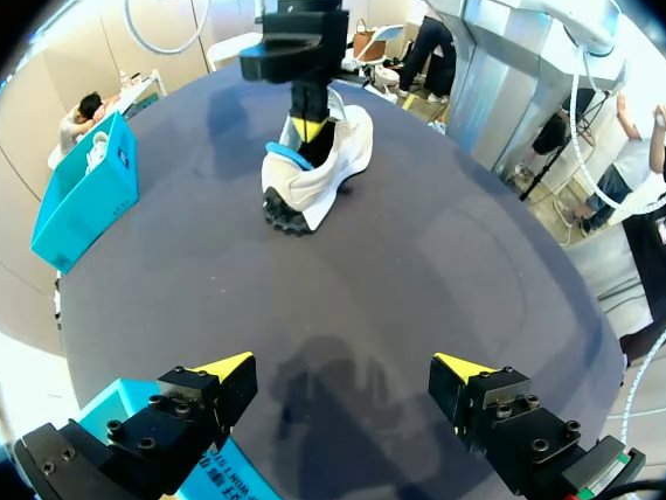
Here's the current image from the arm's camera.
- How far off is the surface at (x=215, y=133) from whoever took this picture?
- Roughly 0.499 metres
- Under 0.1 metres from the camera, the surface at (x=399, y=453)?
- Nope
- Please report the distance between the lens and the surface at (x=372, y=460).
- Roughly 0.209 metres
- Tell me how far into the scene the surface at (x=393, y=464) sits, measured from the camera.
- Roughly 0.205 metres
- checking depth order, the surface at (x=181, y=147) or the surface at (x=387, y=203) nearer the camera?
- The surface at (x=387, y=203)
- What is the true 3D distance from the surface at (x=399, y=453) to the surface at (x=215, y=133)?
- Roughly 0.696 metres
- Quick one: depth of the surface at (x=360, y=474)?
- Roughly 0.200 metres
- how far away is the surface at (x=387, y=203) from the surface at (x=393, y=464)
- Roughly 0.373 metres
